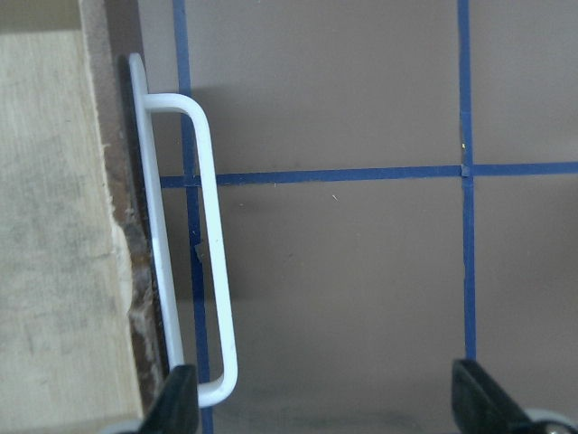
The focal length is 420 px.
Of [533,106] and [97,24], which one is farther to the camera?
[533,106]

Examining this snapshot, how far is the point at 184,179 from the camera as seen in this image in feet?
1.169

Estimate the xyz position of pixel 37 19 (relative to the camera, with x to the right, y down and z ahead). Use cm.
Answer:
(-13.9, -11.0, 23.0)

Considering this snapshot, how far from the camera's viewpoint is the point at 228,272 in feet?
1.188

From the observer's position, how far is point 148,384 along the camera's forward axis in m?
0.188

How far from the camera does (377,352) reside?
370 millimetres

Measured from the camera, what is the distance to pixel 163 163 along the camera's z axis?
0.356 m

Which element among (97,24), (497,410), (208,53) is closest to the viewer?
(497,410)

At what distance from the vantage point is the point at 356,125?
0.357 meters

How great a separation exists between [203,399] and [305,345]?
15.6cm

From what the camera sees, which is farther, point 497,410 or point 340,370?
point 340,370

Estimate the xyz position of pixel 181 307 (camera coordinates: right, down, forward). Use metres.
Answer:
(-0.095, 0.077, 0.364)

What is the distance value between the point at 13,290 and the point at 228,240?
6.39 inches

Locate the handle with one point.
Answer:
(212,253)

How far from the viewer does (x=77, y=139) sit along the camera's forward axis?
23.8 cm

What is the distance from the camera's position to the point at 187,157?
13.99 inches

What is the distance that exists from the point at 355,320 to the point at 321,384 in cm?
6.5
